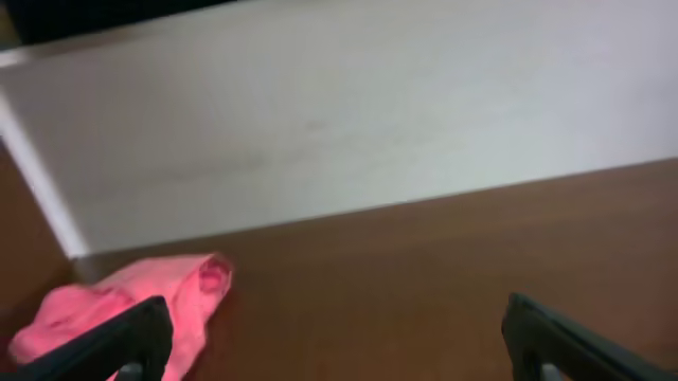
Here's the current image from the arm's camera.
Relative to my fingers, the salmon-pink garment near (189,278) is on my left.
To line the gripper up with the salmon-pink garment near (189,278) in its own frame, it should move 18.7 centimeters to the left and 21.2 centimeters down.
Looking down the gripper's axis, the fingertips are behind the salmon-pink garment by 26.2 centimeters.
